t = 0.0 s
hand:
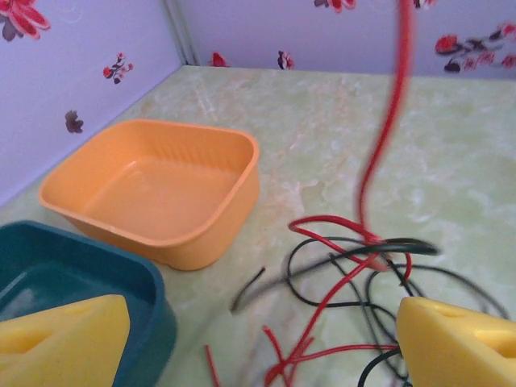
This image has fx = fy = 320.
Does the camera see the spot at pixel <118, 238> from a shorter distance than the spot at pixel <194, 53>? Yes.
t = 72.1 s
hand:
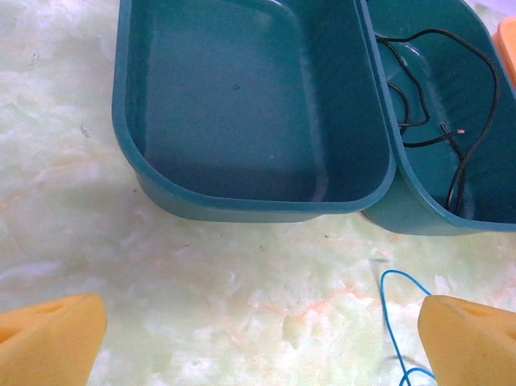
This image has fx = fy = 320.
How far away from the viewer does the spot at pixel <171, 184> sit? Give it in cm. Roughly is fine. 14
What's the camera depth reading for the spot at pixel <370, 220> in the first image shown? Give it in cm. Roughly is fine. 32
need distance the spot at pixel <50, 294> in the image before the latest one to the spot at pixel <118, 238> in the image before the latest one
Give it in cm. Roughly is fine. 11
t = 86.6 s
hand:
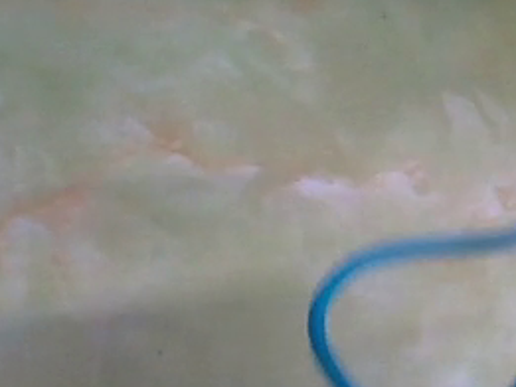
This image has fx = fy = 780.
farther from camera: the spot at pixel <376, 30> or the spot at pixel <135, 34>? spot at pixel <376, 30>
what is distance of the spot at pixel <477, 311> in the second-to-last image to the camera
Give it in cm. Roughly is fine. 8
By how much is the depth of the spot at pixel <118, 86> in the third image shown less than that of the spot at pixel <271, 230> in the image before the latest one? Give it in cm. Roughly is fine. 6
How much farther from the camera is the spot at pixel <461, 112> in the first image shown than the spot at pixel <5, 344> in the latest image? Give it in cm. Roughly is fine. 28
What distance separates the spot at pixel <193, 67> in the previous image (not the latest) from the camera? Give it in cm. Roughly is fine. 24
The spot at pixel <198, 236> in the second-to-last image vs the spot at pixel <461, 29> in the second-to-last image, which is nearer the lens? spot at pixel <198, 236> in the second-to-last image
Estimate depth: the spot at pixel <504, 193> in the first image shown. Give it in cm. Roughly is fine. 31
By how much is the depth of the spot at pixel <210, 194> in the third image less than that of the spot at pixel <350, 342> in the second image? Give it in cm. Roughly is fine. 5
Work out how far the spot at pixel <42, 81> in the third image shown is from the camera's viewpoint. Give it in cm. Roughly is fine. 15
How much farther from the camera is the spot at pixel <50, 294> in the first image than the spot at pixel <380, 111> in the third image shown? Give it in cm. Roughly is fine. 13
